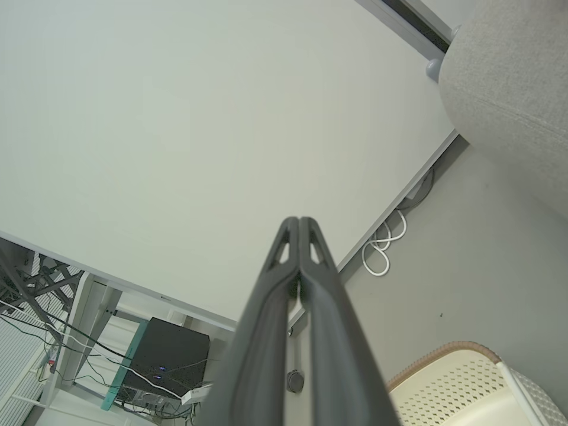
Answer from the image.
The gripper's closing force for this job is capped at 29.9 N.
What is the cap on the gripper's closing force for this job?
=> The gripper's closing force is capped at 29.9 N.
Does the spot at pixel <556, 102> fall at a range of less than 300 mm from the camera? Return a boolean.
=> True
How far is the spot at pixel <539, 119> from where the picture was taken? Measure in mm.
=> Approx. 215 mm.
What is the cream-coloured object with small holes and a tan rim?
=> A basket
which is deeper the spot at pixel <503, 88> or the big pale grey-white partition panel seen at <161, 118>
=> The big pale grey-white partition panel seen at <161, 118>.
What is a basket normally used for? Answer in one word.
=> Storage
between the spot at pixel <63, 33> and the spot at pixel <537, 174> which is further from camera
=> The spot at pixel <63, 33>.
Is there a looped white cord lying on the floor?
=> Yes, there is.
